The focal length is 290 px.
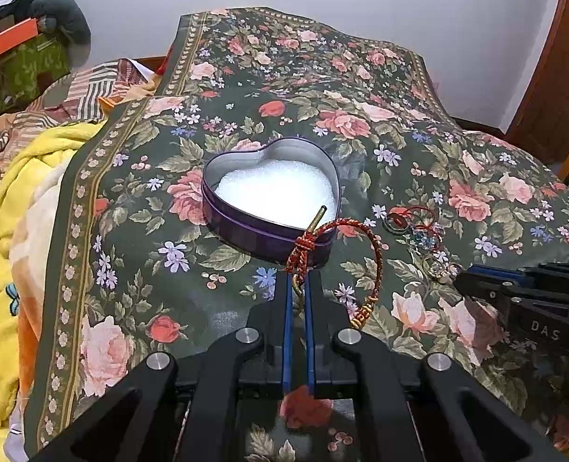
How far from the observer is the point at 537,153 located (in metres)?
1.386

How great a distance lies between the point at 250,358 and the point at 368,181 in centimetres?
21.0

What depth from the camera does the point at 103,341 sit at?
155 mm

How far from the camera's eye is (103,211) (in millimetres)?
199

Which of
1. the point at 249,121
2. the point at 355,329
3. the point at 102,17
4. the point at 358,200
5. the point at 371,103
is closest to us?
the point at 355,329

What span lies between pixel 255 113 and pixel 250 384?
0.275 m

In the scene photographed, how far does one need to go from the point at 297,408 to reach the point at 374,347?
8.0cm

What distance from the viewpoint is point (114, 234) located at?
187mm

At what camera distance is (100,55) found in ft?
3.836

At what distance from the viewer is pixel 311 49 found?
25.48 inches

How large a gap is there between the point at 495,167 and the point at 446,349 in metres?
0.253

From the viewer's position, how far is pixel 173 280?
16.7cm

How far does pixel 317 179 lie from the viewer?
21.8cm

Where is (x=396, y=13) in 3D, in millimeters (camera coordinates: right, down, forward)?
(614, -1206, 1180)

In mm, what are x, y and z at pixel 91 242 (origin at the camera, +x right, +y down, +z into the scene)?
(-154, 12, 192)

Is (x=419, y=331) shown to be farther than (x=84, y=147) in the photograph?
No

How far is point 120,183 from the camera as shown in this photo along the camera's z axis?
0.692 feet

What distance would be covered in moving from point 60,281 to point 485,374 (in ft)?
1.075

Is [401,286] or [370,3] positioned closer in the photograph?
[401,286]

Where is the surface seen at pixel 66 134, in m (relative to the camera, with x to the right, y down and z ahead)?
(-0.321, -0.130, 0.314)

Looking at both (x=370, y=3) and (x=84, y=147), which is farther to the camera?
(x=370, y=3)

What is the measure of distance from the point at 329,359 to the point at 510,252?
23.5cm

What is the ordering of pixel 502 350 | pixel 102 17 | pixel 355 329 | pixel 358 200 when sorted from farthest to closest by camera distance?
pixel 102 17
pixel 358 200
pixel 502 350
pixel 355 329
